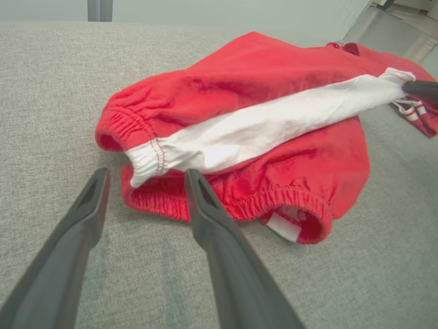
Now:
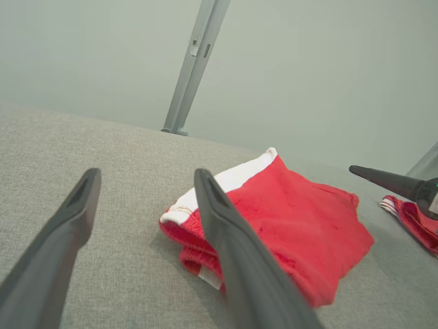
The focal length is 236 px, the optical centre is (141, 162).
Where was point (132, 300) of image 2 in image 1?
[36, 204]
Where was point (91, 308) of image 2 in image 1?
out of view
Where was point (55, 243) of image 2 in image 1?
on the gripper
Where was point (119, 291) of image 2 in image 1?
[17, 199]
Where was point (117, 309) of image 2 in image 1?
[17, 219]
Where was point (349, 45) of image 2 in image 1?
out of view
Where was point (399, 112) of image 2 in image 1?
out of view
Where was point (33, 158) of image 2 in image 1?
out of view
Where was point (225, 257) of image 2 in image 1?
on the gripper
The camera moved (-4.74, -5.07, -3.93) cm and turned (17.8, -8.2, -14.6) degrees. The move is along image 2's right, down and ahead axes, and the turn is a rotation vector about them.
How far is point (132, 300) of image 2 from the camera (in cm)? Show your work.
In image 1: (36, 204)
Lens distortion: small
Corrected for the turn = (36, 204) rotated by (-17.8, 8.2, 14.6) degrees = (50, 255)
Disparity in x = 50 − 132 = -82 px
Pixels from centre = 50 − 141 = -91 px
Depth = (focal length × move right − pixels from centre × move ahead) / disparity = (236 × (-4.74) − (-91) × (-3.93)) / (-82) = (-1118.64 − 357.63) / (-82) = -1476.27 / (-82) = 18.0 cm
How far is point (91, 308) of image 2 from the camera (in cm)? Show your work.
In image 1: out of view, so can't triangulate
Estimated depth ≈ 16.9 cm
